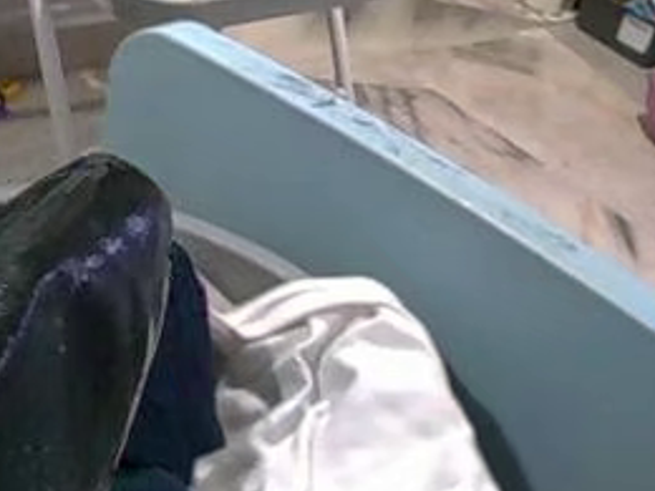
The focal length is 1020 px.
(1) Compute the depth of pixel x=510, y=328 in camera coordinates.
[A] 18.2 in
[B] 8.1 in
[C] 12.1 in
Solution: [A] 18.2 in
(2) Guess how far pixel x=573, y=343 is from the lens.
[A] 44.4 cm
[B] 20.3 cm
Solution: [A] 44.4 cm
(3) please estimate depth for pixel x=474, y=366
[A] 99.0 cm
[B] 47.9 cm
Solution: [B] 47.9 cm
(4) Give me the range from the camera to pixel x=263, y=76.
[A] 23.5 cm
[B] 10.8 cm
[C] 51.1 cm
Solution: [C] 51.1 cm
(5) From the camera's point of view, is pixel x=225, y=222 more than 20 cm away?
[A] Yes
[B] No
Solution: [A] Yes
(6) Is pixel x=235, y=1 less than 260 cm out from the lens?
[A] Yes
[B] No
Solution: [A] Yes
